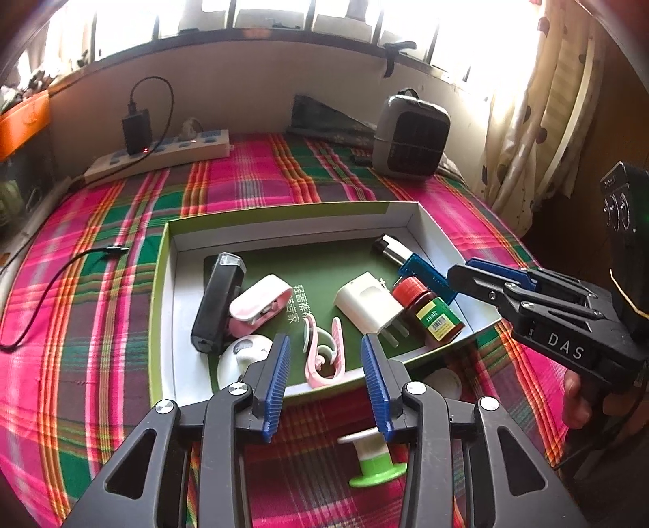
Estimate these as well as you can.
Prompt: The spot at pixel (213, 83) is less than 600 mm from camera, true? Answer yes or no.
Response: Yes.

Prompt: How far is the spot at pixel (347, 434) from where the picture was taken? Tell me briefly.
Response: I'd estimate 128 mm.

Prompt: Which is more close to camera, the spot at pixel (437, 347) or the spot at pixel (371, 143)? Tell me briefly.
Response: The spot at pixel (437, 347), it seems.

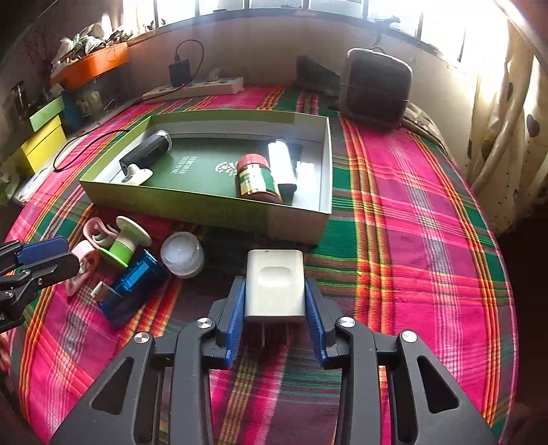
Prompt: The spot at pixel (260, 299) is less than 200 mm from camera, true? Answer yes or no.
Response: Yes.

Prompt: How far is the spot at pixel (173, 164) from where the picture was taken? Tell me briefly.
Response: I'd estimate 205 mm.

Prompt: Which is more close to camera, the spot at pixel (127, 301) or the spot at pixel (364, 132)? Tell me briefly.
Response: The spot at pixel (127, 301), it seems.

